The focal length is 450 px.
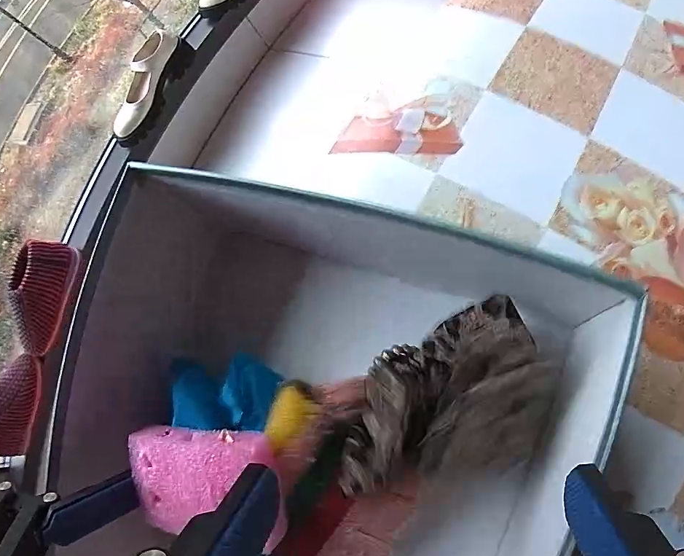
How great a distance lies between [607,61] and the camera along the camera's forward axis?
0.222 meters

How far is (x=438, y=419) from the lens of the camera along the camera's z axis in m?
0.165

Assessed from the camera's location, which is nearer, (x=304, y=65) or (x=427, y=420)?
(x=427, y=420)

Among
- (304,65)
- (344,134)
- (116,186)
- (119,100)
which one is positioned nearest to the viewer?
(344,134)

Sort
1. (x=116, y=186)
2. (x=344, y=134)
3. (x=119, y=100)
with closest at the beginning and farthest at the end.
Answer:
(x=344, y=134), (x=116, y=186), (x=119, y=100)

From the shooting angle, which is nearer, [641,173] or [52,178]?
[641,173]

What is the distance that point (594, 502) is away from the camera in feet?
0.259

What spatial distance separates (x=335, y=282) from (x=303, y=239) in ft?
0.110

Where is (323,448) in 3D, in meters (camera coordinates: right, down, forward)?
(-0.009, 0.068, 0.173)

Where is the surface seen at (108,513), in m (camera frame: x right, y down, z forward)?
(-0.108, 0.095, 0.159)

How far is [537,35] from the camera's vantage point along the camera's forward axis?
238 mm

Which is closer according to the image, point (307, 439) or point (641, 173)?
point (307, 439)

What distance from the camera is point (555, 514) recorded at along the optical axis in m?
0.120

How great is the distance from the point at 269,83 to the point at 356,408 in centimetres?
99.0

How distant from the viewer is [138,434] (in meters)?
0.181

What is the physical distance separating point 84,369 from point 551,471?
0.671 feet

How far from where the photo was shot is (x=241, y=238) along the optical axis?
0.853ft

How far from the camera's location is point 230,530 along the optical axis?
85 mm

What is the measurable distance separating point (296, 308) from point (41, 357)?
829 mm

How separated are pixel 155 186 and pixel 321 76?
2.880 ft

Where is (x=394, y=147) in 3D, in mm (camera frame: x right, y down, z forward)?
(27, -74, 247)

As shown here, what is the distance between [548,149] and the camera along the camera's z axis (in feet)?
0.728

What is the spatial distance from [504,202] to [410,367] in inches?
4.30
